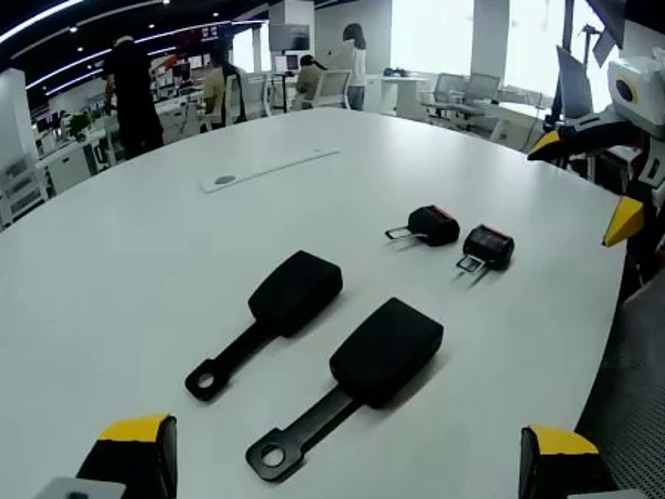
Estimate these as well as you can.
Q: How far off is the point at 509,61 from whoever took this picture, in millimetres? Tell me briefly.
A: Looking through the camera, the point at 509,61 is about 3223 millimetres away.
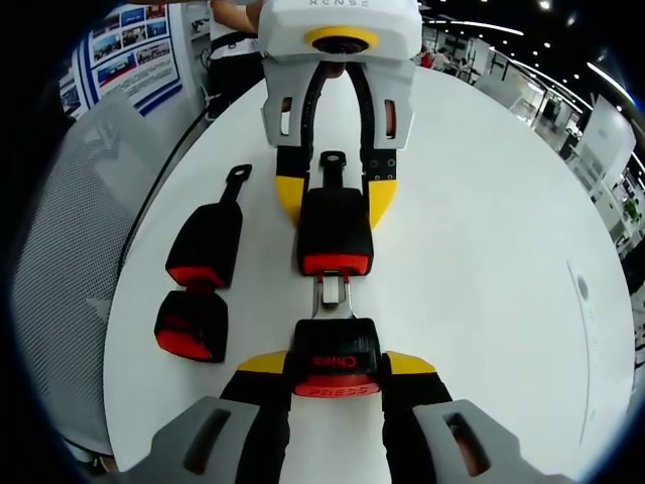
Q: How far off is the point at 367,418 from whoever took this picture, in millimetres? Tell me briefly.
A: Looking through the camera, the point at 367,418 is about 107 millimetres away.
